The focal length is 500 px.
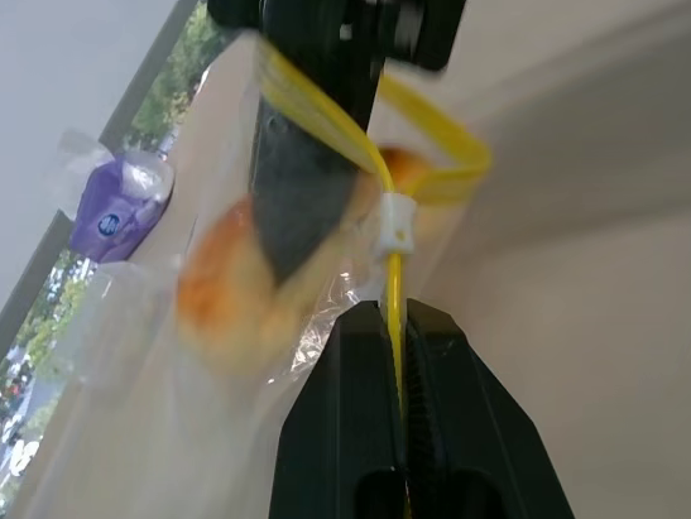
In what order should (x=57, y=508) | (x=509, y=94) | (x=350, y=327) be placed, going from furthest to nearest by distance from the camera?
(x=57, y=508) → (x=509, y=94) → (x=350, y=327)

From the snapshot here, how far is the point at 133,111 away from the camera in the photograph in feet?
2.638

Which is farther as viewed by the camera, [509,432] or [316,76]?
[316,76]

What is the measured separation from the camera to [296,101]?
12.4 cm

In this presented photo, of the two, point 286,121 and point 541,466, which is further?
point 286,121

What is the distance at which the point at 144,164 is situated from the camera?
52.3cm

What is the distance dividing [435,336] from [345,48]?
3.12 inches

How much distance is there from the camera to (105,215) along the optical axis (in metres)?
0.514

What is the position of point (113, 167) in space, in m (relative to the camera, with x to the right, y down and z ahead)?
(-0.239, -0.095, 0.513)

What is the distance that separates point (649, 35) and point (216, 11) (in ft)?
0.464

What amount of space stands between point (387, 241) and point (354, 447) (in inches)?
1.60

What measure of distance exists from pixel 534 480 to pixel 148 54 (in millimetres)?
926

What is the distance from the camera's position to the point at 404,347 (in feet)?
0.269

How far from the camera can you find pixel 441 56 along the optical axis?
0.419 ft

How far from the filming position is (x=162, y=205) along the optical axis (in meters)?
0.519

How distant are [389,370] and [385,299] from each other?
2.1 cm

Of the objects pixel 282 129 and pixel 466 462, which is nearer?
pixel 466 462

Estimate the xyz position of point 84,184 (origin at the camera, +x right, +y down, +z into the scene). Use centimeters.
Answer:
(-28.7, -8.2, 54.6)

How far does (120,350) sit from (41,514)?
13.9 centimetres

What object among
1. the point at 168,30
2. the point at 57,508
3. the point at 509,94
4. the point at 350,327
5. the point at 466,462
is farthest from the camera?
the point at 168,30

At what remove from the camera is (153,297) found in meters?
0.406

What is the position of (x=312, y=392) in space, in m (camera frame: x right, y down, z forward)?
(-0.005, 0.019, 0.071)

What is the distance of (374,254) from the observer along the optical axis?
0.309 feet
